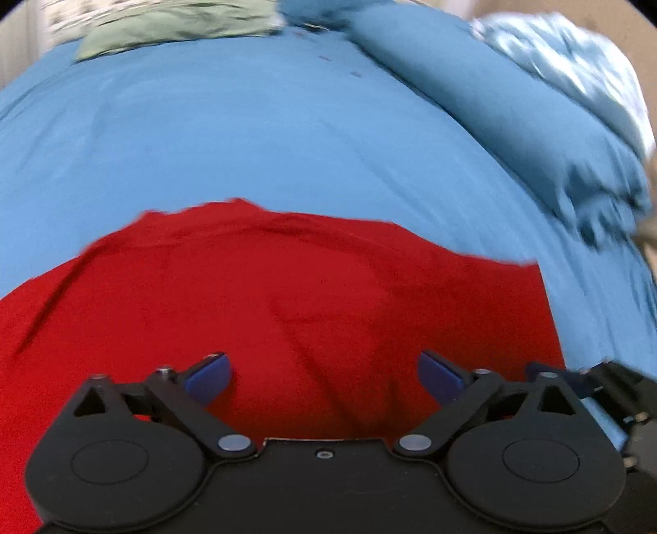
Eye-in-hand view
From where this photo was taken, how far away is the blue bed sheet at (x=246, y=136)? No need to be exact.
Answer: That's 32 centimetres.
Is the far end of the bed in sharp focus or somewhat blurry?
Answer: The far end of the bed looks somewhat blurry.
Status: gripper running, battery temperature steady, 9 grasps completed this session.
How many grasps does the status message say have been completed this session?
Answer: 9 grasps
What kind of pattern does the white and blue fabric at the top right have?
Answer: It has a blotchy, irregular pattern of white and pale blue.
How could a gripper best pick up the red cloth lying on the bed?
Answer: Pinch a fold or edge and lift
